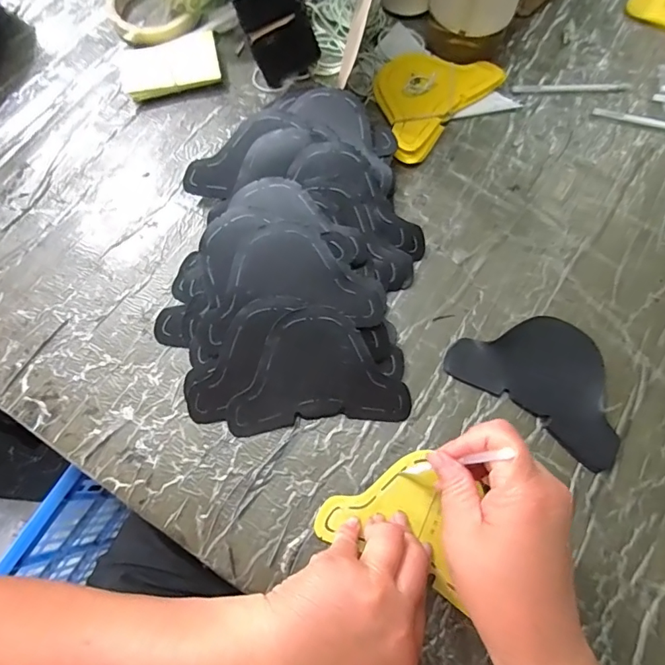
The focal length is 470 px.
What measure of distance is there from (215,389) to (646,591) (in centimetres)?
32.5

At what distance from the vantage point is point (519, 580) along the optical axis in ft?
0.752

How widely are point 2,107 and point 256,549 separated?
1.560 feet

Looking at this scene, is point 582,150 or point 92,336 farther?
point 582,150

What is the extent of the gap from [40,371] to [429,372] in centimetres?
30.5

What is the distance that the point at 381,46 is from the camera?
47.0cm

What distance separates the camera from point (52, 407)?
35.8cm

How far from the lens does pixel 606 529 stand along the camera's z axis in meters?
0.326

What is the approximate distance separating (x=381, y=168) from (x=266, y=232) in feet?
0.401

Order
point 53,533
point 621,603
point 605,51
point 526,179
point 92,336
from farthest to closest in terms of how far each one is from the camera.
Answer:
1. point 53,533
2. point 605,51
3. point 526,179
4. point 92,336
5. point 621,603

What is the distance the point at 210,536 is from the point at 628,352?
34.4cm

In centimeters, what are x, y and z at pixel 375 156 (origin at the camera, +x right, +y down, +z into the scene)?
(3.7, -15.2, 40.6)

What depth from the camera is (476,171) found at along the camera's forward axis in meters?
0.427

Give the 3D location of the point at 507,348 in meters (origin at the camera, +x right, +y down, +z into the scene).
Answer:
(0.136, 0.013, 0.366)

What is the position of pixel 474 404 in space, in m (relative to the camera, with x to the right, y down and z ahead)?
(0.108, 0.055, 0.357)

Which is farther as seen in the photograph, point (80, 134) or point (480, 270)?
point (80, 134)

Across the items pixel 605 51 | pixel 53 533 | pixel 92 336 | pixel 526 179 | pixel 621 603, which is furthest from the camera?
pixel 53 533

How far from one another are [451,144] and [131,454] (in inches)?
15.01

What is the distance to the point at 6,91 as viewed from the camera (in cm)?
46.1

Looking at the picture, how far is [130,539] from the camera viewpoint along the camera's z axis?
1.406 ft

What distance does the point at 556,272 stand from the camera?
1.289ft

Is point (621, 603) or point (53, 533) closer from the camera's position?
point (621, 603)

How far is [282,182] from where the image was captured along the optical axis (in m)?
0.386
